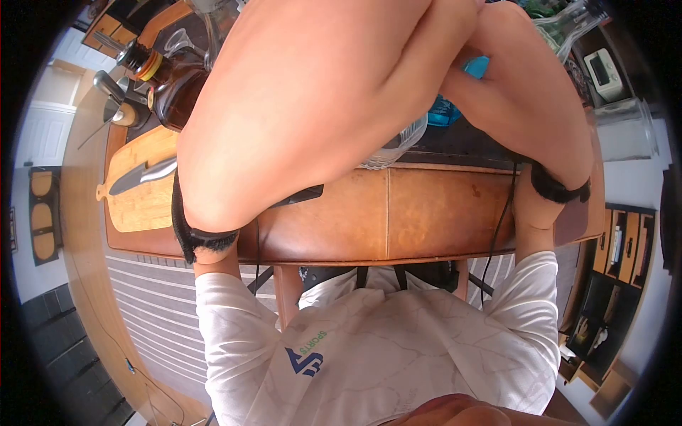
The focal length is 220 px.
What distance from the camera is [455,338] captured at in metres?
0.256

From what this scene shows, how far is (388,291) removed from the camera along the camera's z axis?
463mm

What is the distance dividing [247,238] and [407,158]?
0.244 meters

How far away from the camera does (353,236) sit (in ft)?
0.924

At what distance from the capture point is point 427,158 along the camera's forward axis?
27.0 centimetres

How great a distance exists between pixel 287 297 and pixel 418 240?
0.432 metres

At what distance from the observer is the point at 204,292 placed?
19.6 centimetres

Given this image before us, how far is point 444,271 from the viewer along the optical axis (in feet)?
1.785

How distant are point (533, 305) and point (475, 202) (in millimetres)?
167

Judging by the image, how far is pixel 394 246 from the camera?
283 mm

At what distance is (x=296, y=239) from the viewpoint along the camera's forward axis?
28.5cm

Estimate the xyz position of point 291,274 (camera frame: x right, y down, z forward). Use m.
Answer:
(-0.149, 0.152, 0.577)

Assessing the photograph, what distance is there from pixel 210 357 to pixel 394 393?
20.4cm

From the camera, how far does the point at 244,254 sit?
0.933 feet

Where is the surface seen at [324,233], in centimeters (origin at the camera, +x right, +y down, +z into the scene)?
(-2.7, 1.8, 28.2)

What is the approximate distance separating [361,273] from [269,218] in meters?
0.281

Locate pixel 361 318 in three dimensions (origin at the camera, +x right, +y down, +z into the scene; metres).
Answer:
(0.030, 0.179, 0.365)

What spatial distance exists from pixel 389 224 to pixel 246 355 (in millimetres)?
234
